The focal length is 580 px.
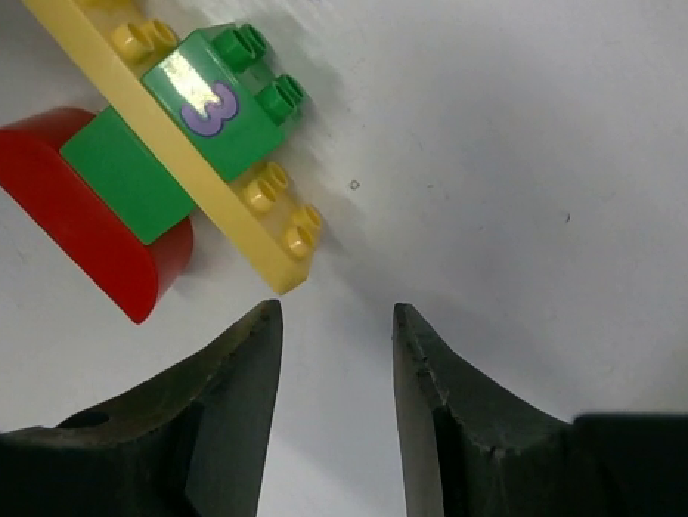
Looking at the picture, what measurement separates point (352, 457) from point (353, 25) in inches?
5.91

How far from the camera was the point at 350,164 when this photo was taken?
0.557ft

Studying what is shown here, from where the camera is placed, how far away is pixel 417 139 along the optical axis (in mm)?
165

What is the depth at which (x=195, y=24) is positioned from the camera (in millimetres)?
156

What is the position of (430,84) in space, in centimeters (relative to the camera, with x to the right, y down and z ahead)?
(2.4, -4.8, 15.8)

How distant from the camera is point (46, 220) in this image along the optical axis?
0.151 meters

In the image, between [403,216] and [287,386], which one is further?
[287,386]

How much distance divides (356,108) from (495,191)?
0.047m

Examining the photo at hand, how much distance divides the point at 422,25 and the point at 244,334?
9.4cm

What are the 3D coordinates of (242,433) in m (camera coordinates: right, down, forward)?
(-0.019, 0.032, 0.108)

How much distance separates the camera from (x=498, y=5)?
0.487ft

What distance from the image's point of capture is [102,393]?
0.213m

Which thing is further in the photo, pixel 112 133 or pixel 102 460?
pixel 112 133

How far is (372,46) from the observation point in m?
0.155

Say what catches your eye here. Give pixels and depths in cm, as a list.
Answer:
- green brick (226, 83): 13.2 cm
- long yellow plate (278, 228): 15.3 cm

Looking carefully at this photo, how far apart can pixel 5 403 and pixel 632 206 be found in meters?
0.229

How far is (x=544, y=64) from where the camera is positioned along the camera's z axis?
0.504 feet

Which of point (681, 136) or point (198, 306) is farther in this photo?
point (198, 306)
